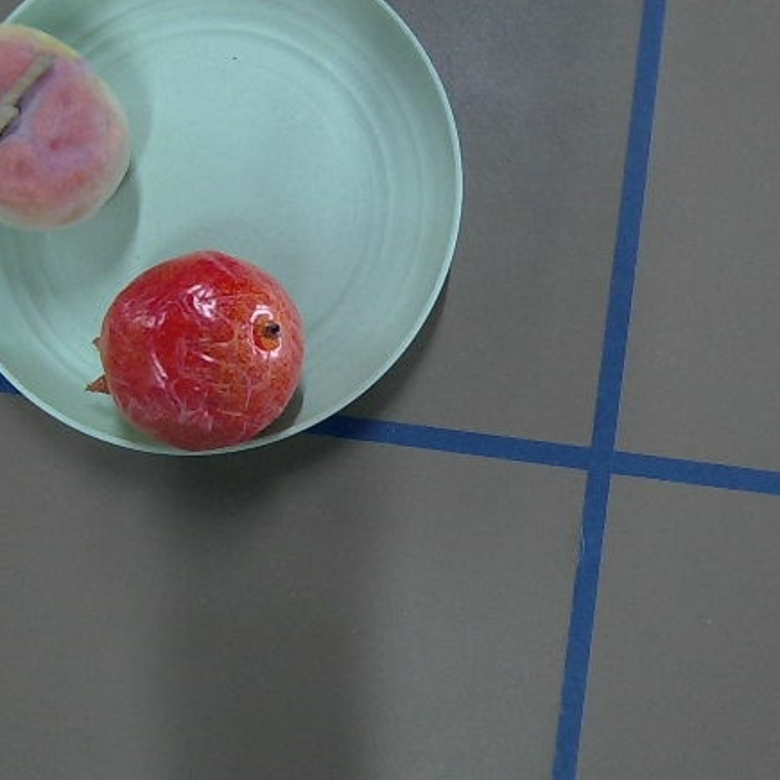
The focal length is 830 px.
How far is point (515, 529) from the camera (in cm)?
37.2
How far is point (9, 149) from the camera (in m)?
0.32
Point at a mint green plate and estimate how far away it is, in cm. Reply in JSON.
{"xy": [303, 131], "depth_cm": 38.4}
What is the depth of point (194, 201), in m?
0.38
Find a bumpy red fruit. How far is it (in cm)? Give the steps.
Location: (203, 348)
Endpoints: (116, 299), (289, 403)
Apparent size = sqrt((289 - 116)^2 + (403 - 299)^2) = 202 px
Actual size: about 7.7 cm
Distance from the camera = focal length * actual size / apparent size = 830 * 7.7 / 202 = 31.6 cm
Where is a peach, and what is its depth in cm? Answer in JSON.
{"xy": [24, 124], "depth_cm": 31.9}
